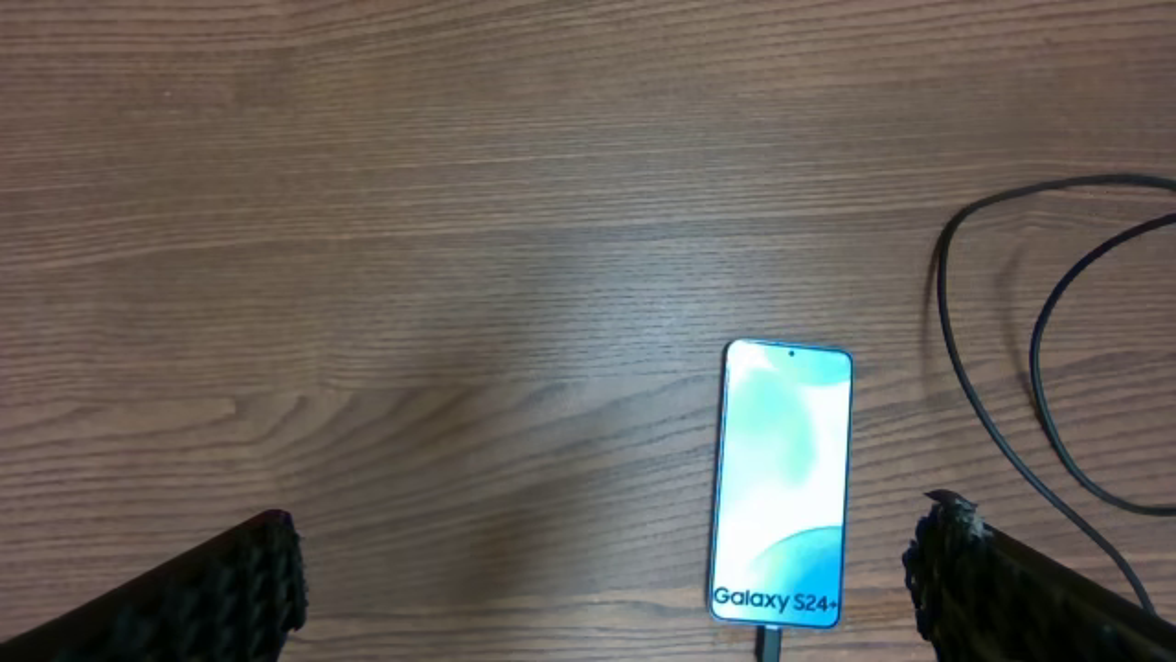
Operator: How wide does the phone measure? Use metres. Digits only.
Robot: 0.075
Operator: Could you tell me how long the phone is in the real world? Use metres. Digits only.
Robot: 0.158
